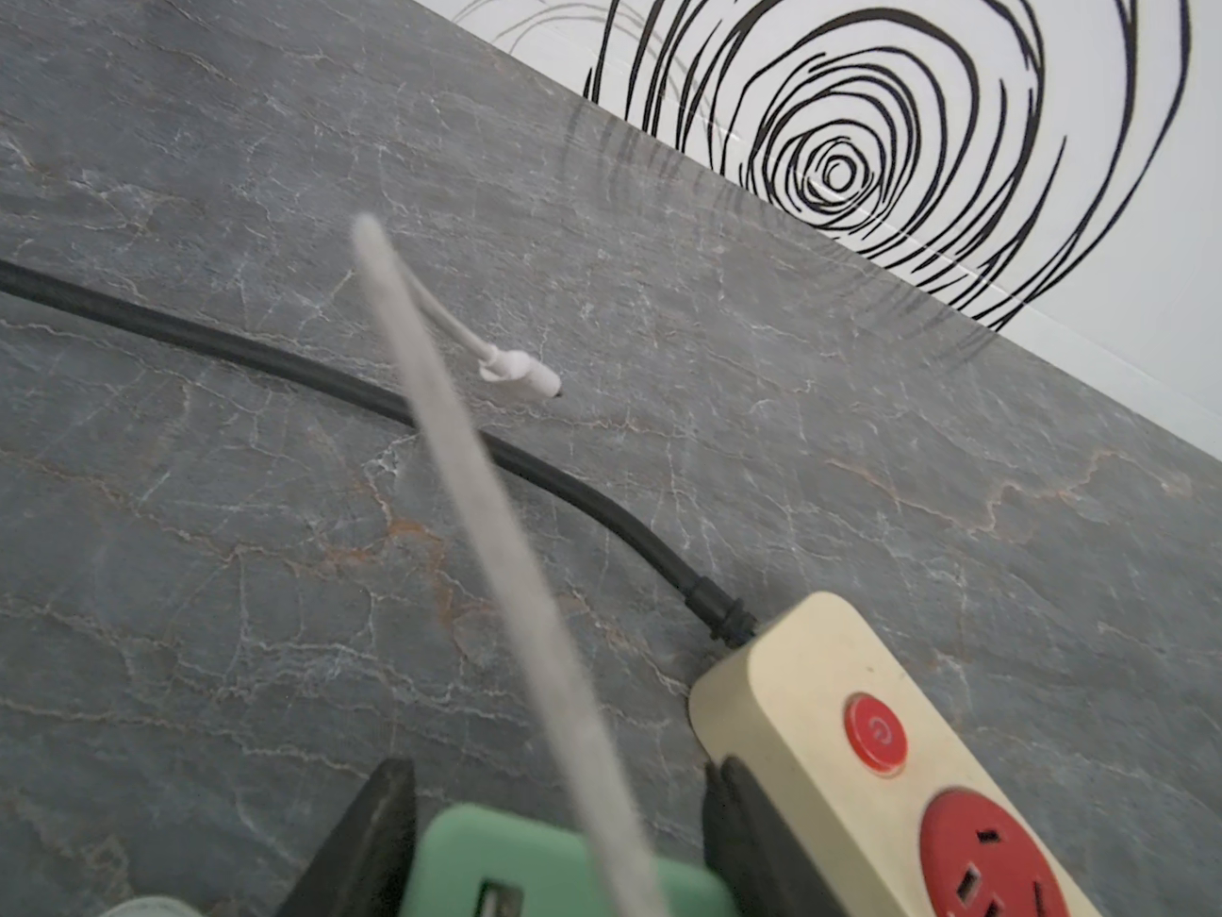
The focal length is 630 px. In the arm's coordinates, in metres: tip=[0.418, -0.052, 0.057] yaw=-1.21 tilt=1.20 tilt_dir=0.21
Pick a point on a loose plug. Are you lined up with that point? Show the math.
Loose plug: at (526, 374)
Going straight down, the gripper lands at: (468, 842)
Offset right in the picture ≈ 0.007 m
Offset up in the picture ≈ 0.128 m
Picture right, in the arm's axes = (cos(yaw), sin(yaw)) = (cos(-1.21), sin(-1.21)) = (0.353, -0.936)
Picture up, in the arm's axes = (-sin(yaw), cos(yaw)) = (0.936, 0.353)
Move = offset right × picture right + offset up × picture up = 0.007 × (0.353, -0.936) + 0.128 × (0.936, 0.353) = (0.122, 0.039) m
Target = tip + move = (0.418, -0.052) + (0.122, 0.039) = (0.540, -0.013) m
Length of the move = √(0.122² + 0.039²) = 0.128 m
Lined up (within 0.02 m)? 0.128 ≥ 0.02, so no
